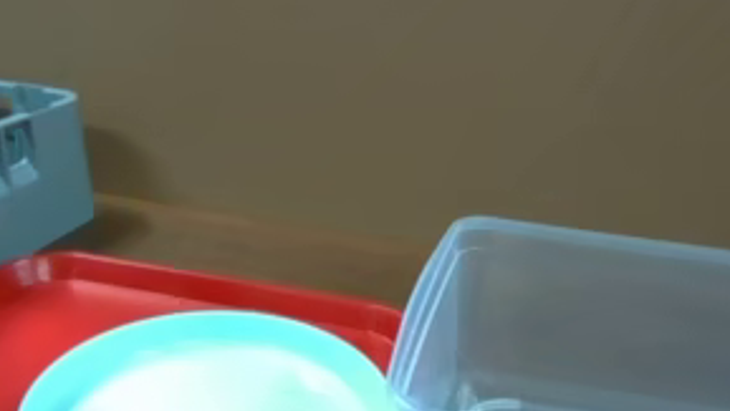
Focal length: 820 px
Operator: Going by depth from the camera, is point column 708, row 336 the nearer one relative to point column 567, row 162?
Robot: Yes.
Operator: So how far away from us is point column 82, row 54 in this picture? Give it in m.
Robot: 0.672
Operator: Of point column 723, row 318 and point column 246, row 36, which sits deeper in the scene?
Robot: point column 246, row 36
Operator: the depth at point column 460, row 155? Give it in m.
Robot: 0.610
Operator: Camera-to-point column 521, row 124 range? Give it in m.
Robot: 0.590
